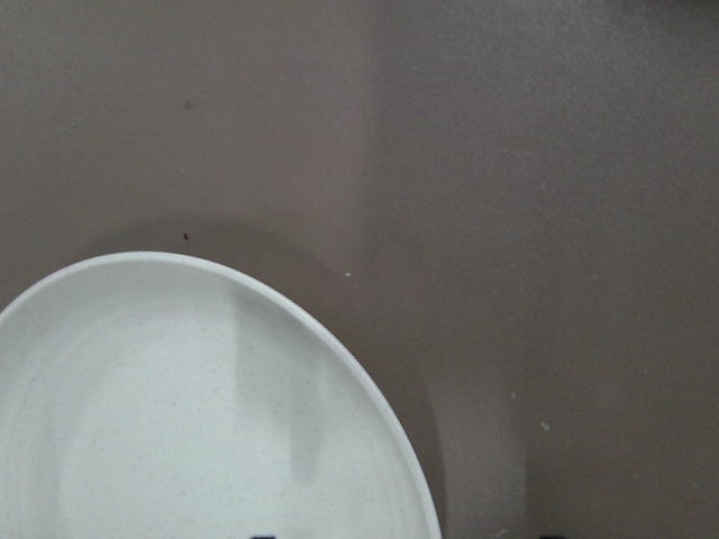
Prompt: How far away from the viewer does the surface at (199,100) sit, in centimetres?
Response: About 19.3 centimetres

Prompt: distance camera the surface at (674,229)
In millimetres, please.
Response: About 150 millimetres

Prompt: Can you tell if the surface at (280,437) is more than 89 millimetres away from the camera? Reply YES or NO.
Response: YES

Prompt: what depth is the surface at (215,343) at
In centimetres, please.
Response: About 18.9 centimetres

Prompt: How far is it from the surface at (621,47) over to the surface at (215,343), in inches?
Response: About 6.4 inches

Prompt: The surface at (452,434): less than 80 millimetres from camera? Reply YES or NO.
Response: NO

